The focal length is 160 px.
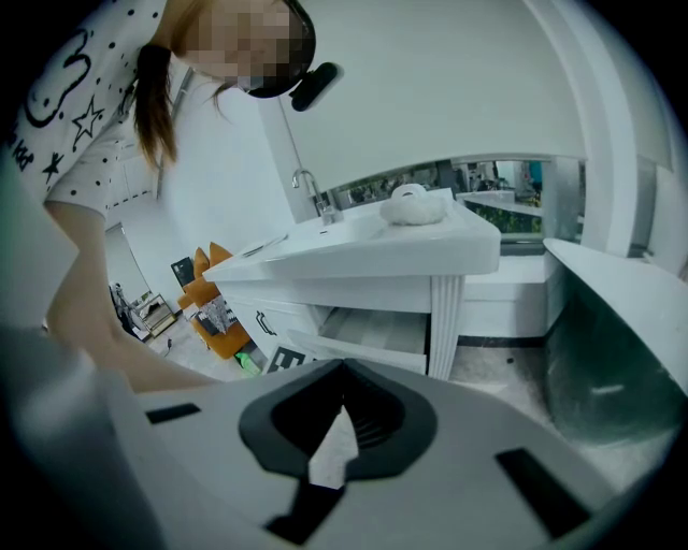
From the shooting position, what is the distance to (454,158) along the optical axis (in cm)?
54.1

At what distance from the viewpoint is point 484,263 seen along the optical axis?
0.144 meters

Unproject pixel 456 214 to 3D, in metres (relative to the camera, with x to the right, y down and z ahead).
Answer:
(0.229, -0.129, 0.286)

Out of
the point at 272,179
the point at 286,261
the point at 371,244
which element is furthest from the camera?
the point at 272,179

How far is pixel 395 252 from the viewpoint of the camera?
0.189 metres

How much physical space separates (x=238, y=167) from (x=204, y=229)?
1.159m

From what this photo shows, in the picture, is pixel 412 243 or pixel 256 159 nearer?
pixel 412 243

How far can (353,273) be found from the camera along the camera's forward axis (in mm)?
233

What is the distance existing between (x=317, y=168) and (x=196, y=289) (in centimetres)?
109.2

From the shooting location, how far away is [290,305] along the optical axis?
43.9 centimetres

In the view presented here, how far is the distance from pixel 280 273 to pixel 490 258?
34.1 cm

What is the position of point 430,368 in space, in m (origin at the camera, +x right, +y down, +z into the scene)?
(0.192, 0.211, 0.315)

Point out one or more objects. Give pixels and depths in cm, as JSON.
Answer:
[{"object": "sink", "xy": [366, 248], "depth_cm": 20.4}, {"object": "orange chair", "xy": [216, 333], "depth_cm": 88.9}, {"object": "drawer", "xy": [371, 333], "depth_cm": 41.0}]

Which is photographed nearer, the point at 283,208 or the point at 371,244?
the point at 371,244

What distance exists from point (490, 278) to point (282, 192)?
1.128m

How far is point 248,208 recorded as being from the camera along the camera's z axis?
39.02 inches

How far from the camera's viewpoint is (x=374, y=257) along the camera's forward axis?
20.4 cm

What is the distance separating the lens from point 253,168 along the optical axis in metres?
0.801
